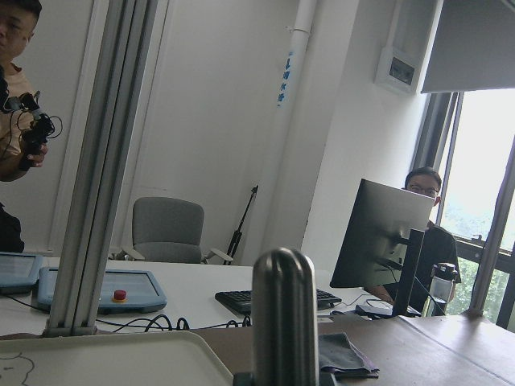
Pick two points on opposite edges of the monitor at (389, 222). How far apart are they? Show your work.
Actual size ≈ 31.8 cm
Edge pixels: (371, 285), (400, 189)
Size in pixels = √((400 - 371)² + (285 - 189)²) = 100 px
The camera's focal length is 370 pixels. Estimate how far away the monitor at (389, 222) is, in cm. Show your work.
Depth = focal length × actual size / size in pixels = 370 × 31.8 / 100 = 117.7 cm
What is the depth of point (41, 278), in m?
0.935
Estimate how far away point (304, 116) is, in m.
2.565
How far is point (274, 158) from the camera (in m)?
2.669
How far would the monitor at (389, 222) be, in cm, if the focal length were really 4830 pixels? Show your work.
Depth = focal length × actual size / size in pixels = 4830 × 31.8 / 100 = 1535.9 cm
